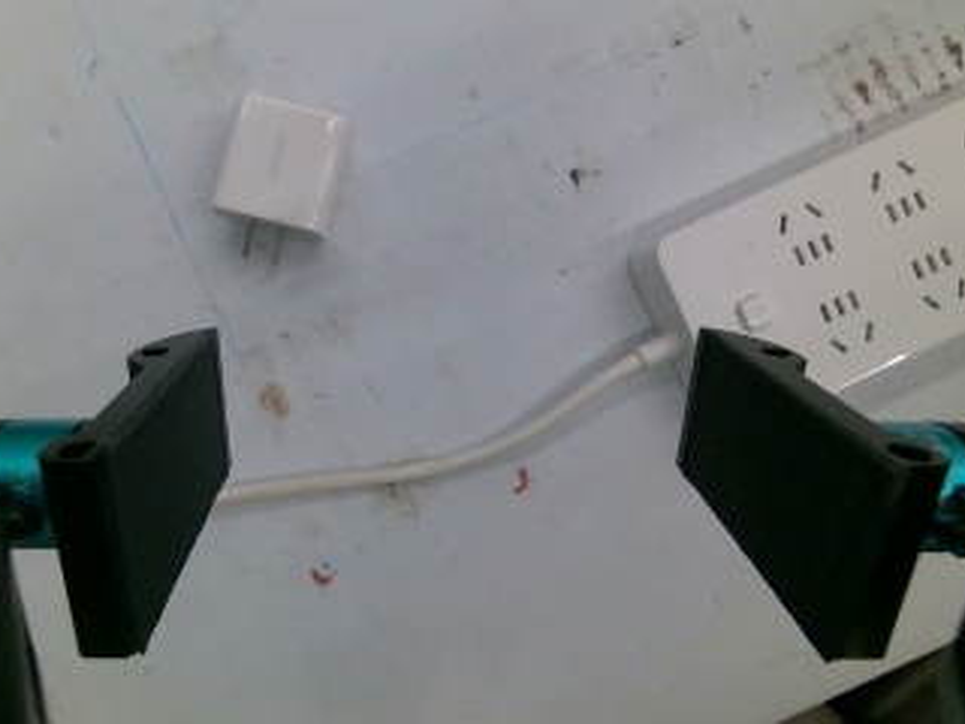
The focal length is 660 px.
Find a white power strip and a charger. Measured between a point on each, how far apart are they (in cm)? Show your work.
White power strip: pixel (870, 257), depth ≈ 26.0 cm
Charger: pixel (284, 152), depth ≈ 26.1 cm
Difference in the image plane ≈ 23.8 cm
Depth difference = 26.1 − 26.0 = 0.1 cm
Distance = √(difference in the image plane² + depth difference²) = √(23.8² + 0.1²) = 23.8 cm
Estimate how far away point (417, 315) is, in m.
0.285
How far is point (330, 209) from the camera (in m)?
0.267
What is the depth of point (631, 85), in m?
0.289
